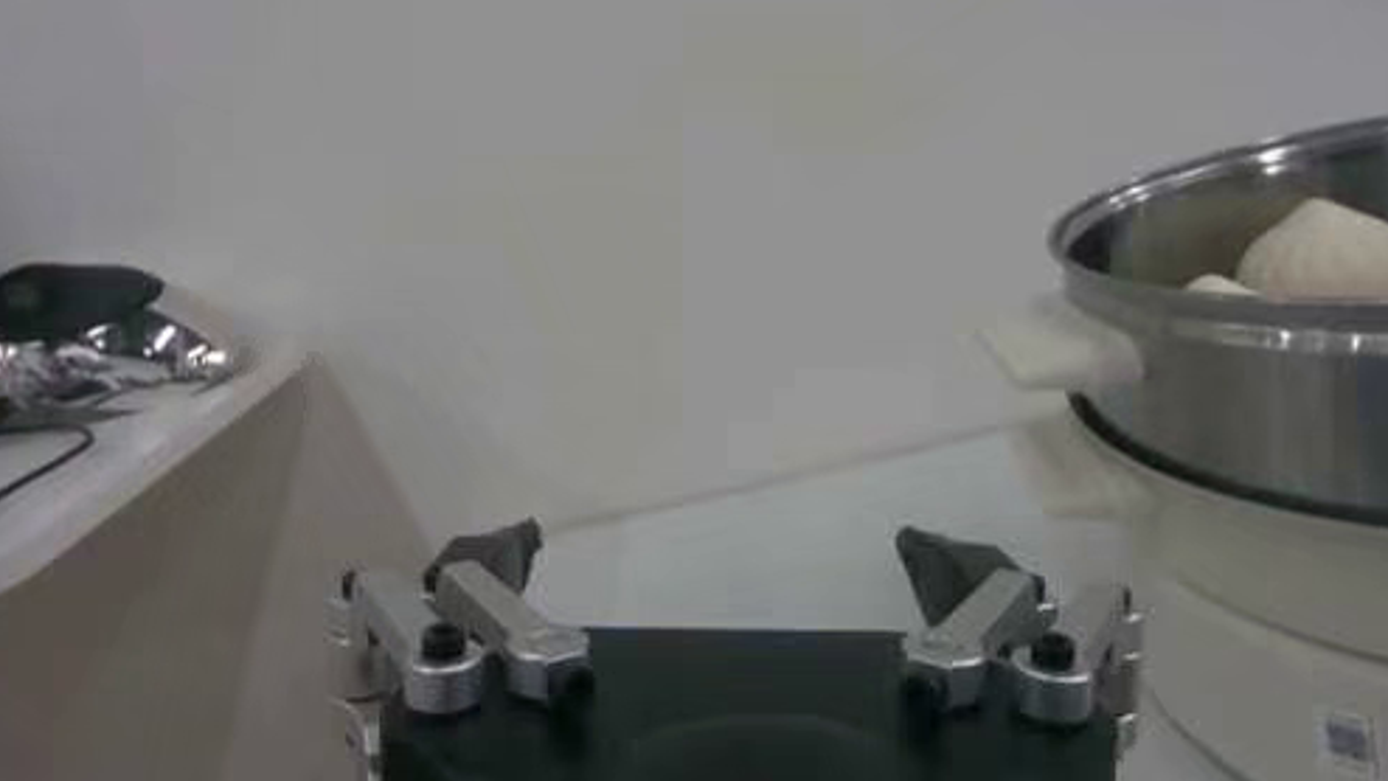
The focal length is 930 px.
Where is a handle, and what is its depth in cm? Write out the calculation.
Location: (1055, 346)
Opposite edges: (981, 342), (1133, 342)
Apparent span = 1133 − 981 = 152 px
True span ≈ 6.2 cm
Depth = focal length × true span ÷ apparent span = 930 × 6.2 ÷ 152 = 37.9 cm
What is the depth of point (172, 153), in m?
0.687
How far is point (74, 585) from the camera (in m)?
0.780
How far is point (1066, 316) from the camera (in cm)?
37.4
